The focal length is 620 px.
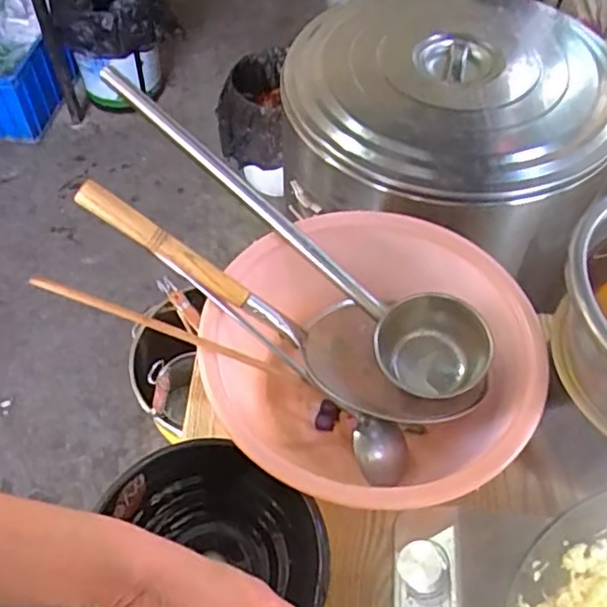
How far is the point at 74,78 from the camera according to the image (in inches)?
85.69

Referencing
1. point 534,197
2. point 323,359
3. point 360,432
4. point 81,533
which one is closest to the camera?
point 81,533

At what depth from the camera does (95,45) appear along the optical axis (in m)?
2.020

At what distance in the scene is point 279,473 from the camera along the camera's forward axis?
0.571 metres

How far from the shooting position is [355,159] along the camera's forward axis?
95.0cm

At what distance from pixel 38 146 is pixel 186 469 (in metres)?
1.832

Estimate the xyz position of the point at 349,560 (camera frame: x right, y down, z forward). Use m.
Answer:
(0.047, 0.265, 0.638)

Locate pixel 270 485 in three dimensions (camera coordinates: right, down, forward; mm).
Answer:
(-34, 187, 636)

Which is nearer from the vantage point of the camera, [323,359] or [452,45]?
[323,359]

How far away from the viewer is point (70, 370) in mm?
1647

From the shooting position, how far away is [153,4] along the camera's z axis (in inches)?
81.14

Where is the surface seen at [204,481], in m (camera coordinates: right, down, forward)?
(-0.100, 0.179, 0.624)

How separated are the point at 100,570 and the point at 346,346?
19.19 inches

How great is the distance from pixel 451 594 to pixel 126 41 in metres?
2.065

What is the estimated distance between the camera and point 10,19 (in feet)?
7.399

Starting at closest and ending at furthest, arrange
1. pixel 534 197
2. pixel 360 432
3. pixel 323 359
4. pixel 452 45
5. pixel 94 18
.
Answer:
pixel 360 432 < pixel 323 359 < pixel 534 197 < pixel 452 45 < pixel 94 18

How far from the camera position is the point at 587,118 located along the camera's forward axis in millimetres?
948

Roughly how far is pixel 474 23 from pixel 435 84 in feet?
0.856

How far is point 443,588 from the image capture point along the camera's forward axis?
1.790 feet

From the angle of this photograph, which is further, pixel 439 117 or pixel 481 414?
pixel 439 117

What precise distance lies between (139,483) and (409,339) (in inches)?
13.99

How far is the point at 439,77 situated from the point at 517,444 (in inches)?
25.10
